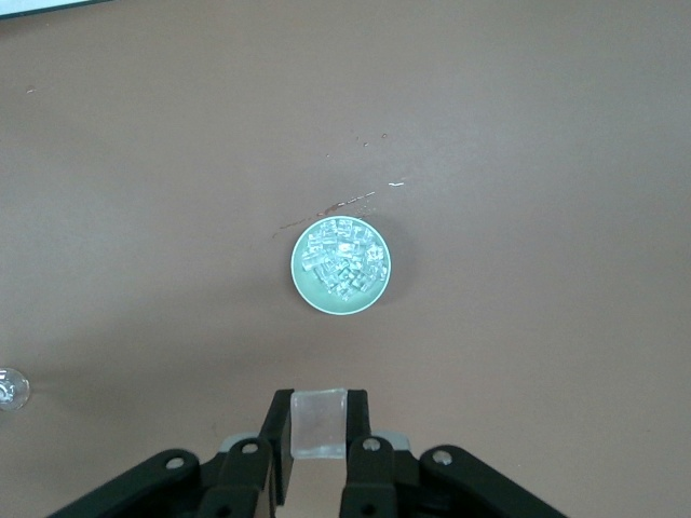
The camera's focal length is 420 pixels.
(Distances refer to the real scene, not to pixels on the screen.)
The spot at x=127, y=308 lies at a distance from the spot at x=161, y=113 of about 29.2 cm.
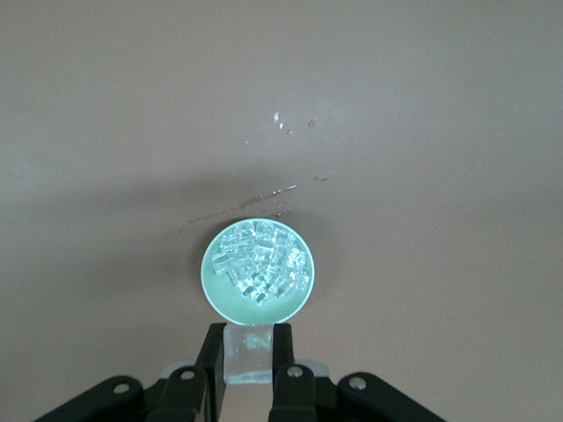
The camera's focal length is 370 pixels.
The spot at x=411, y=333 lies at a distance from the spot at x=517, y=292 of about 15.9 cm.
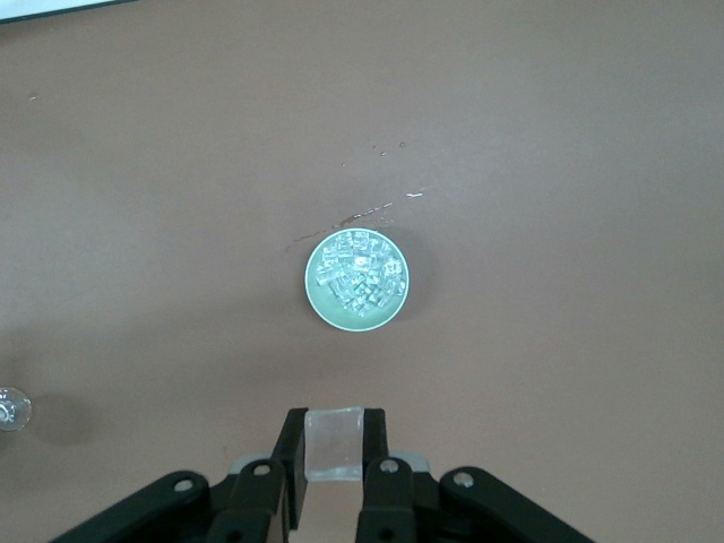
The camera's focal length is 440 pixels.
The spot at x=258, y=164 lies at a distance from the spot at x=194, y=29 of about 19.8 cm.
